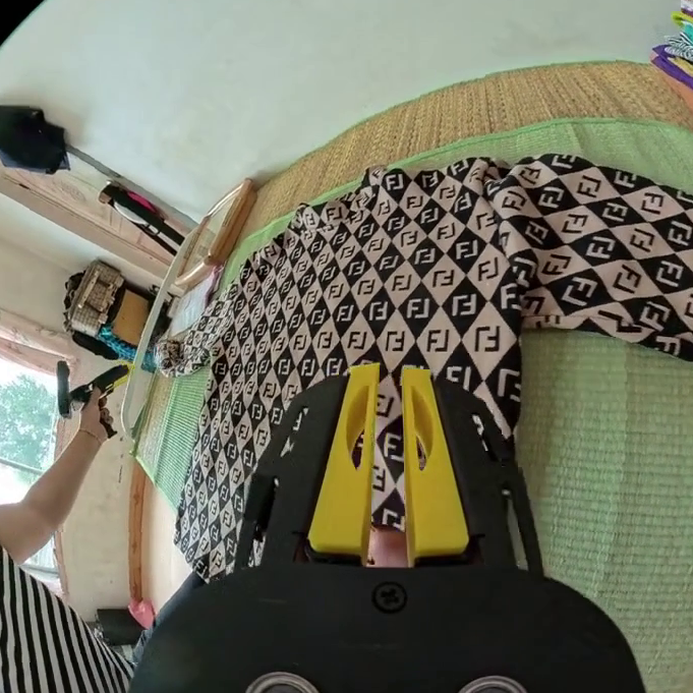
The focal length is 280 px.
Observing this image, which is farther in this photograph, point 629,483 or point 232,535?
point 232,535

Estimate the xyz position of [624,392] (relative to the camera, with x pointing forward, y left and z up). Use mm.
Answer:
(163, -233, -32)

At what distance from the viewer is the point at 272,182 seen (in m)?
0.97

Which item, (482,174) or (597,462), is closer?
(597,462)

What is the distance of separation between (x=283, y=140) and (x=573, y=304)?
3.268ft

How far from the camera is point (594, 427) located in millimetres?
171

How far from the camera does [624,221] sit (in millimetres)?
194

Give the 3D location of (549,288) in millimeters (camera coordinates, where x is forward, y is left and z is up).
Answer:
(231, -195, 63)

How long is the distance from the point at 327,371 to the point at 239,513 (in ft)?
0.96

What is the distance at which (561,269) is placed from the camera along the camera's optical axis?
0.761 feet

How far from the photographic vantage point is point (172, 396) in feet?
2.81

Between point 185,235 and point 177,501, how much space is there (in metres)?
1.29

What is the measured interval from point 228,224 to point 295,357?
0.73 metres

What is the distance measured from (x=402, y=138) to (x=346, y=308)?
0.44m

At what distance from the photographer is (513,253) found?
25.0 centimetres

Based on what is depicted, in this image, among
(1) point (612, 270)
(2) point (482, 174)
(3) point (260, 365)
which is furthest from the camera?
(3) point (260, 365)

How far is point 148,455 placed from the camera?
894 millimetres

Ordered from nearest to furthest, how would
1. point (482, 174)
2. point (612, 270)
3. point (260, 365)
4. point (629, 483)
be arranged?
point (629, 483) < point (612, 270) < point (482, 174) < point (260, 365)

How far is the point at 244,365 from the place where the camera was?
21.90 inches

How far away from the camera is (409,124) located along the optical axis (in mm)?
546

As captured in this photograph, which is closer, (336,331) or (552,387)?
(552,387)

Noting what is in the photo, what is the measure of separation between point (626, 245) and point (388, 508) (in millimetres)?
369

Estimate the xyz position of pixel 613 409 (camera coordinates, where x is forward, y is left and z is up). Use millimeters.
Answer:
(165, -222, -47)
